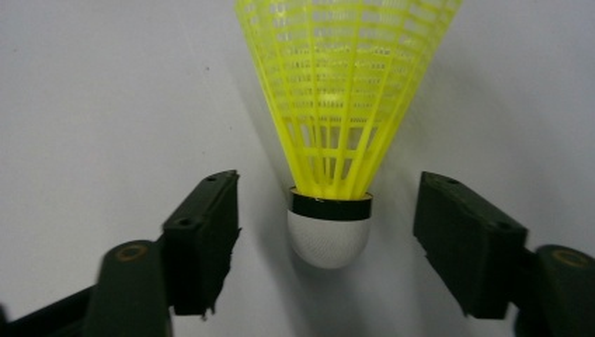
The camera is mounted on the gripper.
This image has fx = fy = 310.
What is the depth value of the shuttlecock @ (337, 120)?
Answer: The estimated depth of the shuttlecock @ (337, 120) from the camera is 0.080 meters.
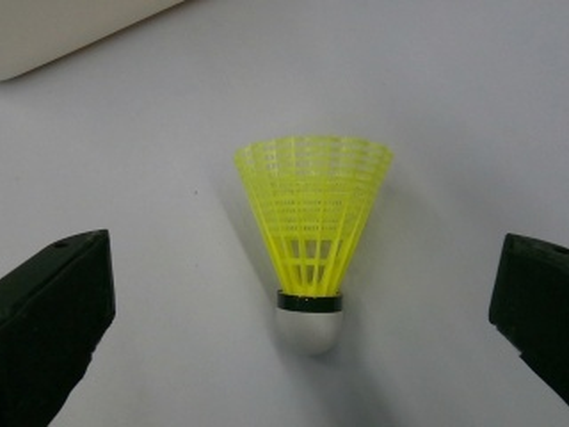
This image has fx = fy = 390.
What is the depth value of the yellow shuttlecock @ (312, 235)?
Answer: The estimated depth of the yellow shuttlecock @ (312, 235) from the camera is 0.152 meters.
